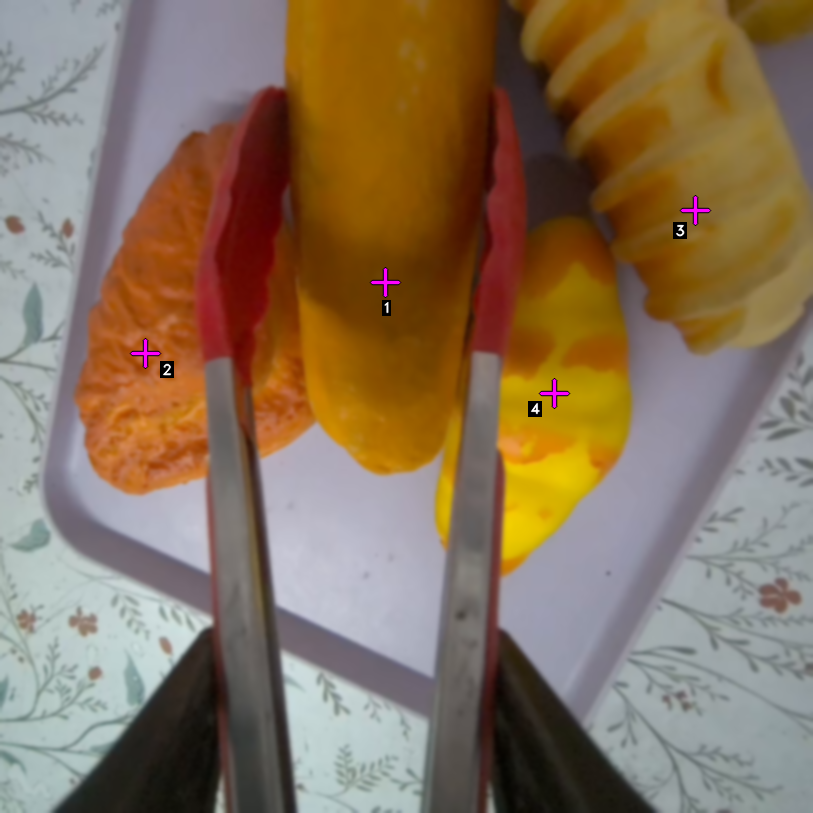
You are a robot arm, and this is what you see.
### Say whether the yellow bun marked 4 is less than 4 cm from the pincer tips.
No.

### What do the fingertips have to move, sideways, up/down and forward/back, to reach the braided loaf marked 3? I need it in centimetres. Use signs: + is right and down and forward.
8.6, -7.5, 5.8

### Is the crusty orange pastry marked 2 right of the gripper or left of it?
left

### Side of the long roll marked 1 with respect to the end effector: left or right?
right

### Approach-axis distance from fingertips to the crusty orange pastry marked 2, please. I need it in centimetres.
8.8

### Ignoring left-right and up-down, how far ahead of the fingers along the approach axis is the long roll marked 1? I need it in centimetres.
7.3

